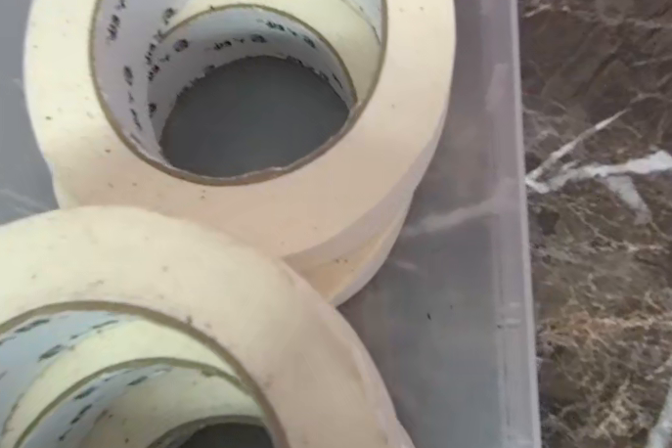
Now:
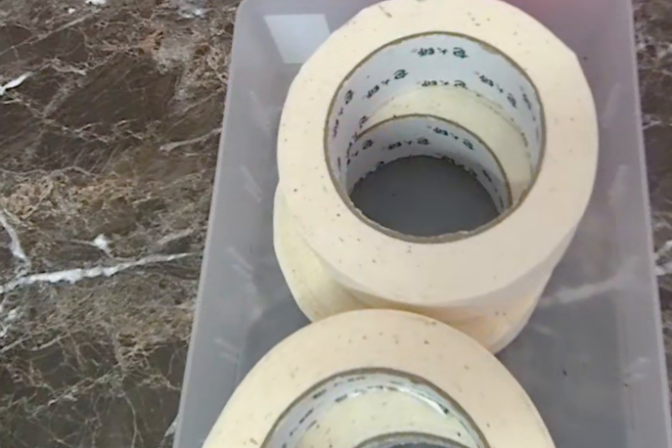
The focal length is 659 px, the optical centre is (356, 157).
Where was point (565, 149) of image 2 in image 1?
[413, 45]
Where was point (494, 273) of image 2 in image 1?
[313, 222]
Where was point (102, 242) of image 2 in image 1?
out of view
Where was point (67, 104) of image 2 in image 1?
out of view
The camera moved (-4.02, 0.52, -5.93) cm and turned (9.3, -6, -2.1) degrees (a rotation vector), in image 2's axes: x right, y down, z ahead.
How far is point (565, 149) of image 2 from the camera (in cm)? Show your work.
In image 1: (413, 45)
Lens distortion: small, but non-square pixels can throw off triangulation
Estimated depth: about 23.0 cm
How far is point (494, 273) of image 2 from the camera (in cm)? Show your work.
In image 1: (313, 222)
Lens distortion: small, but non-square pixels can throw off triangulation
Estimated depth: about 21.7 cm
